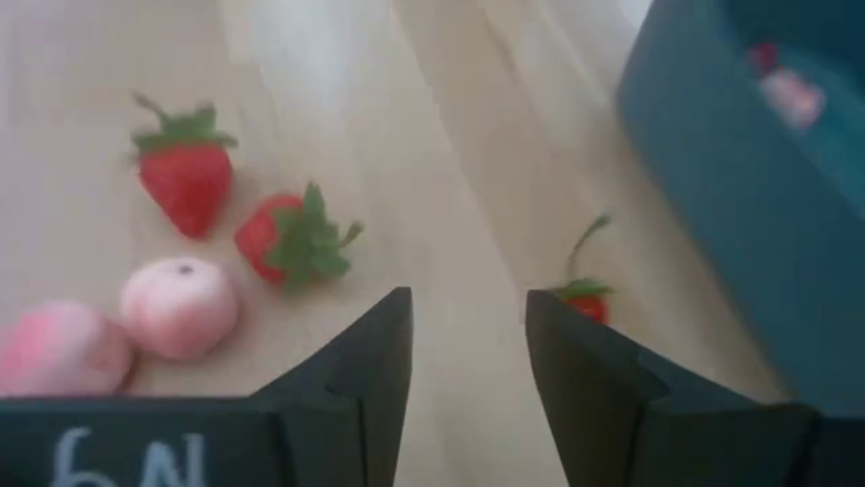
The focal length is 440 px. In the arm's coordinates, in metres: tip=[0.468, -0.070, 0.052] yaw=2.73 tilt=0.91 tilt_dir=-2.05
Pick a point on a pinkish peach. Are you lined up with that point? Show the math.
Pinkish peach: pixel (179, 299)
Going straight down, the gripper lands at: (446, 374)
Offset right in the picture: about -0.085 m
Offset up in the picture: about 0.012 m
Picture right, in the arm's axes = (cos(yaw), sin(yaw)) = (cos(2.73), sin(2.73)) = (-0.916, 0.400)
Picture up, in the arm's axes = (-sin(yaw), cos(yaw)) = (-0.400, -0.916)
Move = offset right * picture right + offset up * picture up = -0.085 * (-0.916, 0.400) + 0.012 * (-0.400, -0.916) = (0.073, -0.045) m
Goal = tip + move = (0.468, -0.070) + (0.073, -0.045) = (0.541, -0.115) m
Length of the move = sqrt(0.073^2 + (-0.045)^2) = 0.086 m
Lined up (within 0.02 m)? 0.086 >= 0.02, so no
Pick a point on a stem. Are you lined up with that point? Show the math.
Stem: pixel (602, 221)
Going straight down, the gripper lands at: (446, 374)
Offset right in the picture: about 0.071 m
Offset up in the picture: about 0.070 m
Picture right, in the arm's axes = (cos(yaw), sin(yaw)) = (cos(2.73), sin(2.73)) = (-0.916, 0.400)
Picture up, in the arm's axes = (-sin(yaw), cos(yaw)) = (-0.400, -0.916)
Move = offset right * picture right + offset up * picture up = 0.071 * (-0.916, 0.400) + 0.070 * (-0.400, -0.916) = (-0.093, -0.036) m
Goal = tip + move = (0.468, -0.070) + (-0.093, -0.036) = (0.375, -0.106) m
Length of the move = sqrt((-0.093)^2 + (-0.036)^2) = 0.100 m
Lined up (within 0.02 m)? 0.100 >= 0.02, so no
